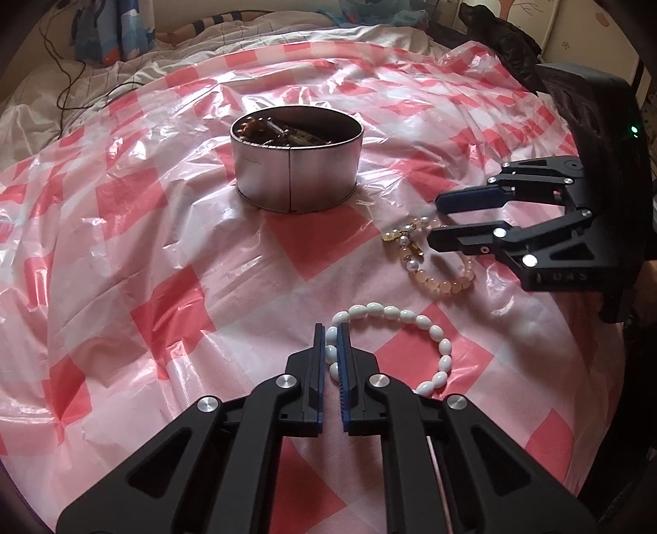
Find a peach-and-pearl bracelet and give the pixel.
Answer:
[442,279]

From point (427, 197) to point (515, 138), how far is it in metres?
0.323

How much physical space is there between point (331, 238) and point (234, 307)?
7.1cm

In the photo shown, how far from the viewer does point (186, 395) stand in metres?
0.099

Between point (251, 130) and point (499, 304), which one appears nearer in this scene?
point (499, 304)

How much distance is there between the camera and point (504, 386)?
0.109 metres

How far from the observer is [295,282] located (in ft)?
0.462

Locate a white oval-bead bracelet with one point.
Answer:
(427, 328)

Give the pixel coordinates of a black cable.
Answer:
(69, 78)

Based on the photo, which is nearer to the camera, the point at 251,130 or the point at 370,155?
the point at 251,130

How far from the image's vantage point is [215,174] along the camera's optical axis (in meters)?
0.178

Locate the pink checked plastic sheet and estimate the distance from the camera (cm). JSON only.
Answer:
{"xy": [164, 255], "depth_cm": 13.6}

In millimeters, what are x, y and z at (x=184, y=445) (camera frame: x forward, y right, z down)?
(48, -38, 48)

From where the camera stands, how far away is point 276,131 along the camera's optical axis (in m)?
0.186

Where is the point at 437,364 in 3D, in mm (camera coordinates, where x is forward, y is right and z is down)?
(125, 62, 54)

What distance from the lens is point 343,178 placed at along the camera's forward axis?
0.166 m

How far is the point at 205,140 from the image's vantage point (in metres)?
0.195

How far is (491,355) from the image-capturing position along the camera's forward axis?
125 mm

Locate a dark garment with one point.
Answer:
(505, 37)

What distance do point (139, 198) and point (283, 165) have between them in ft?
0.372

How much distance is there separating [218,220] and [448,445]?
0.551 ft

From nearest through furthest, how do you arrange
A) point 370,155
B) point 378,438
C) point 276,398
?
point 276,398 < point 378,438 < point 370,155

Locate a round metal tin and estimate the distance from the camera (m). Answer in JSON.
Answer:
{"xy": [296, 160], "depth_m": 0.140}
